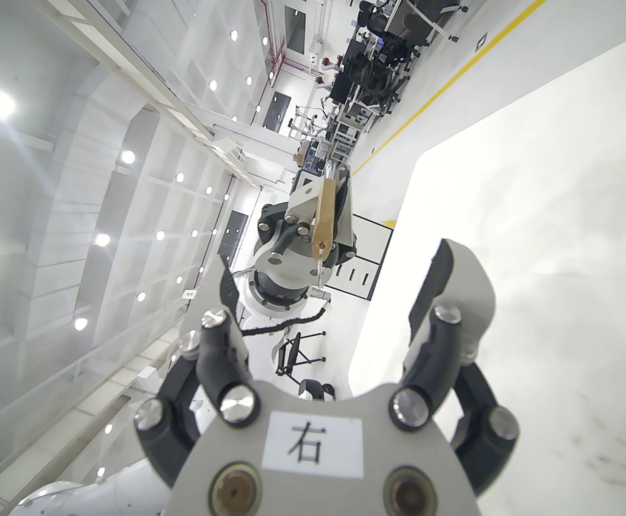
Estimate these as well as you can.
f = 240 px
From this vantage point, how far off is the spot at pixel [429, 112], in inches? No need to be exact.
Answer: Around 99 in.
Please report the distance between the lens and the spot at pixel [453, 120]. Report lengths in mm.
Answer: Approximately 1949 mm.
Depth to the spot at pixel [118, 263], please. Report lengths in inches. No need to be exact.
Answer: Close to 160 in.
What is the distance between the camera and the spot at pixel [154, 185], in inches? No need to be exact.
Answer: About 172 in from the camera.
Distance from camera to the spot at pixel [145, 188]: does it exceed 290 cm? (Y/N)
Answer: Y
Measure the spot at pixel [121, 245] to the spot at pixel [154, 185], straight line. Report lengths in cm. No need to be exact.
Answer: Somewhere around 128 cm.
